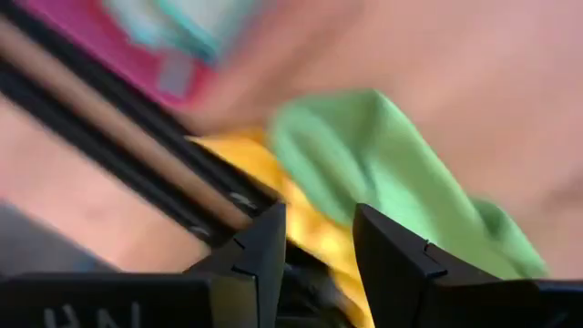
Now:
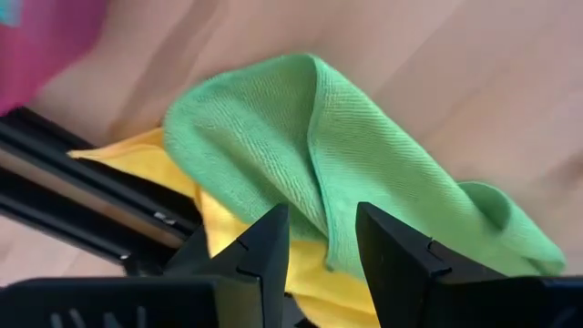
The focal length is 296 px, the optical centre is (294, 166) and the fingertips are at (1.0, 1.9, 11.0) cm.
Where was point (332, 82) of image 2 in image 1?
[390, 113]
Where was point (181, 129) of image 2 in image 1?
[282, 134]
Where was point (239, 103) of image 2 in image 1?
[322, 120]
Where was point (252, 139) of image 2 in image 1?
[328, 147]
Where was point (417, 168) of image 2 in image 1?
[440, 182]
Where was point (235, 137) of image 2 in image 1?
[316, 143]
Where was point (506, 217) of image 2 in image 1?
[501, 227]
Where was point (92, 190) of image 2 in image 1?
[190, 166]
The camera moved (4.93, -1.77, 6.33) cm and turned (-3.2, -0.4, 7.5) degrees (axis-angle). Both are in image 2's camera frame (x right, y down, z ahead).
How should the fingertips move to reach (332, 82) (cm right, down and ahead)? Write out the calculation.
Match in image 1: (390, 113)
Lens distortion: small
With the camera's turn undone = (390, 113) rotated by (3.2, 0.4, -7.5) degrees = (385, 83)
Parallax in x = 385 - 332 = 53 px
Pixels from centre = 385 - 294 = 91 px
Depth = (focal length * move right - pixels from centre * move ahead) / parallax = (296 * 4.93 - 91 * 6.33) / 53 = (1459.28 - 576.03) / 53 = 883.25 / 53 = 16.7 cm
Right of the camera = (x - centre x) * depth / focal length = (332 - 294) * 16.7 / 296 = 2.1 cm
Down from the camera = (y - centre y) * depth / focal length = (82 - 166) * 16.7 / 296 = -4.7 cm
From the fingertips = (right, down, depth) - fingertips = (2.1, -4.7, 16.7) - (1.0, 1.9, 11.0) = (1.1, -6.6, 5.7) cm
Between the fingers? no
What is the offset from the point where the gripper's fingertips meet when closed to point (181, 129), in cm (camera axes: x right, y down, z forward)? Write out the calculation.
Match in image 1: (282, 134)
Lens distortion: small
With the camera's turn undone = (282, 134) rotated by (3.2, 0.4, -7.5) degrees = (279, 119)
Parallax in x = 279 - 181 = 98 px
Pixels from centre = 279 - 294 = -15 px
Depth = (focal length * move right - pixels from centre * move ahead) / parallax = (296 * 4.93 - (-15) * 6.33) / 98 = (1459.28 - (-94.95)) / 98 = 1554.23 / 98 = 15.9 cm
Right of the camera = (x - centre x) * depth / focal length = (181 - 294) * 15.9 / 296 = -6.1 cm
Down from the camera = (y - centre y) * depth / focal length = (129 - 166) * 15.9 / 296 = -2.0 cm
From the fingertips = (right, down, depth) - fingertips = (-6.1, -2.0, 15.9) - (1.0, 1.9, 11.0) = (-7.1, -3.9, 4.9) cm
Between the fingers? no
